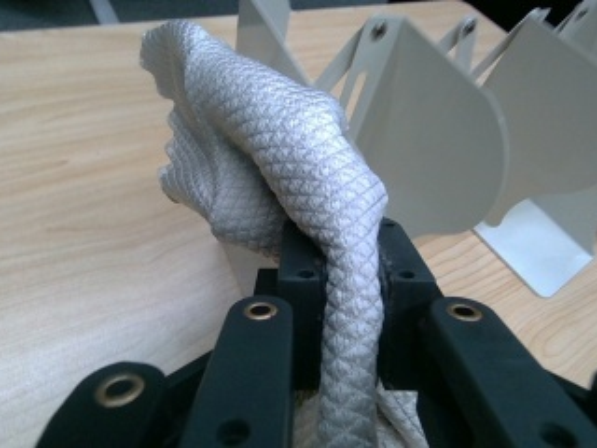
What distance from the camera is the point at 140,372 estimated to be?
0.203ft

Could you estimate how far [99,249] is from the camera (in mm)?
261

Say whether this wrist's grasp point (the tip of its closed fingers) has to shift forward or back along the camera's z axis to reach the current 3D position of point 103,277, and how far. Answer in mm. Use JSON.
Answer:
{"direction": "forward", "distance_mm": 137}

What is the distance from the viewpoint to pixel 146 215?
0.28 meters

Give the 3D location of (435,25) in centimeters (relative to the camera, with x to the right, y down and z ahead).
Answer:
(19.6, -28.4, 57.7)

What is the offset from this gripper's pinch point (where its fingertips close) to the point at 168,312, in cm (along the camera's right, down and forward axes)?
(-8.9, 4.6, 13.2)

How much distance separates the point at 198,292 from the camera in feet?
0.85

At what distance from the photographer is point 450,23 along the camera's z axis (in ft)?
1.94

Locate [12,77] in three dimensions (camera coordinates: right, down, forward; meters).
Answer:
(-0.239, -0.122, 0.335)

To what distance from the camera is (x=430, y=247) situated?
32.1 cm

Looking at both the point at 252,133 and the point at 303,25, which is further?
the point at 303,25

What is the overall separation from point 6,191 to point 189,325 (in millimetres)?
158

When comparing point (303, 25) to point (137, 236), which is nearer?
point (137, 236)

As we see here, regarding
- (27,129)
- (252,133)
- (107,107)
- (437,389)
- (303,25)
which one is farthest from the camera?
(303,25)

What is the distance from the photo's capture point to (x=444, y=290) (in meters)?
0.30

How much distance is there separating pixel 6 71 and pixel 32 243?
7.14 inches

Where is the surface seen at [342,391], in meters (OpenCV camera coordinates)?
(0.009, 0.033, 0.079)

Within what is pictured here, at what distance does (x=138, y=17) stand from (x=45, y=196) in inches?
63.71

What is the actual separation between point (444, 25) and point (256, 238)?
0.60 meters

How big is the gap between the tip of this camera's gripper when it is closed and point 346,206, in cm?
2.7

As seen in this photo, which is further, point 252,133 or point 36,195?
point 36,195

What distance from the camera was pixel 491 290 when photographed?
0.31 meters

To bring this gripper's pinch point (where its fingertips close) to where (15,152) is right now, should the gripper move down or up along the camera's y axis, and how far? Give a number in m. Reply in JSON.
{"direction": "up", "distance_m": 0.060}

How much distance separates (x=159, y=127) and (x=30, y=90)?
10.9 cm

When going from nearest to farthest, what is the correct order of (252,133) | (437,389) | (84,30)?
1. (437,389)
2. (252,133)
3. (84,30)

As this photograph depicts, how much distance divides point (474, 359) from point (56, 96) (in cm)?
37.7

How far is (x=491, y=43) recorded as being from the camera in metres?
0.58
